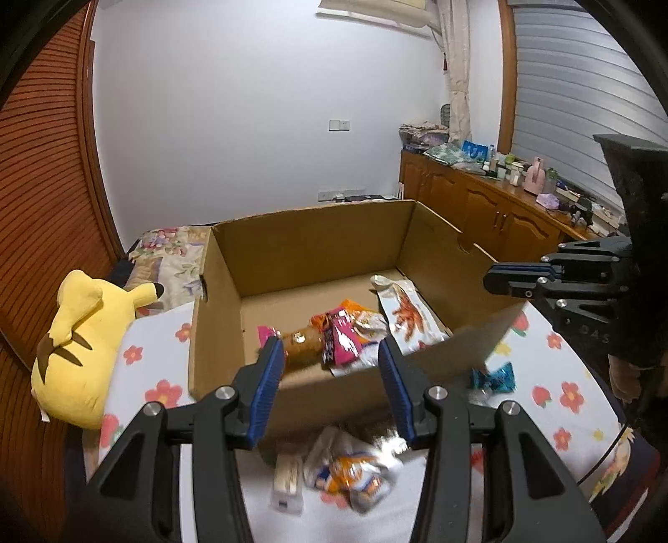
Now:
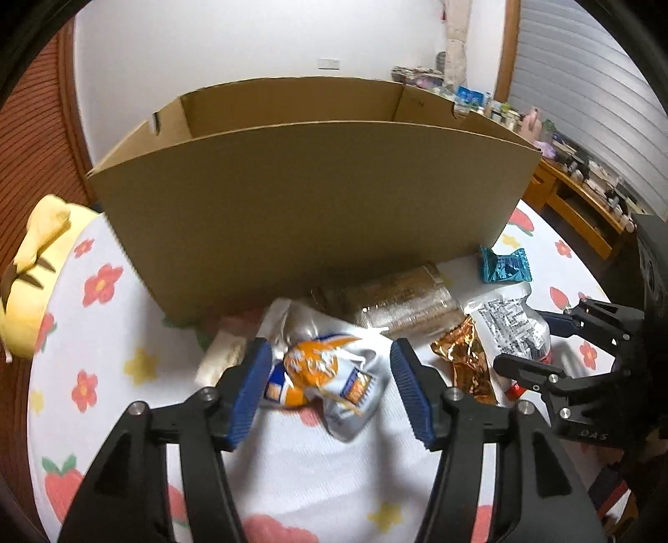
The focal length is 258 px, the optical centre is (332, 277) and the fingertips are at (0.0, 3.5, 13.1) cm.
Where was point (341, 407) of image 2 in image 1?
[361, 497]
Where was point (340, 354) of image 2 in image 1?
[364, 467]
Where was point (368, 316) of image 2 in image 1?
[383, 441]
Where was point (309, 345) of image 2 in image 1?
[345, 459]
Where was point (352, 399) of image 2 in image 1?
[368, 493]
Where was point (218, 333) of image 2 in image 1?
[281, 456]
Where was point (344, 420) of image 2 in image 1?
[361, 504]
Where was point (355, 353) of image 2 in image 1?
[373, 466]
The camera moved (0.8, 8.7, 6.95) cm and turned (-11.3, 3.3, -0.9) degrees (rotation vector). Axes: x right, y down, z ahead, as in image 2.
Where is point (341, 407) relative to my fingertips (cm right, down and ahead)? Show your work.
In image 1: (361, 497)
Lens distortion: too large to triangulate
Depth by eye ≈ 11.7 cm
Right of the camera ≈ 0.5 cm
Down from the camera ≈ 6.5 cm
From the fingertips = (right, down, depth) - fingertips = (0.5, 6.5, 11.7) - (0.0, 3.5, 13.1) = (0.5, 3.0, -1.4) cm
Would the fingertips close on that exact spot? no
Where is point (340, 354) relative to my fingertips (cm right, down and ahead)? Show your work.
In image 1: (364, 467)
Lens distortion: too large to triangulate
Depth by eye ≈ 13.1 cm
Right of the camera ≈ 0.4 cm
Down from the camera ≈ 4.1 cm
From the fingertips = (right, down, depth) - fingertips = (0.4, 4.1, 13.1) - (0.0, 3.5, 13.1) = (0.4, 0.6, 0.0) cm
Would the fingertips close on that exact spot? yes
